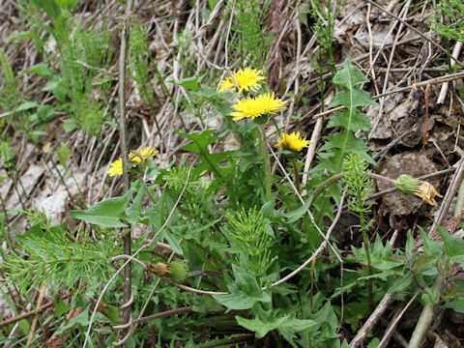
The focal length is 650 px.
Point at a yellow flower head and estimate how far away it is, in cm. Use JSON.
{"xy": [257, 106], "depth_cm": 49.6}
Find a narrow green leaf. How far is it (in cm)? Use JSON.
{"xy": [106, 212], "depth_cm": 47.9}
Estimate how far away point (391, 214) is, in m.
0.58
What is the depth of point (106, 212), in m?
0.48
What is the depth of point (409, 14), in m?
0.68
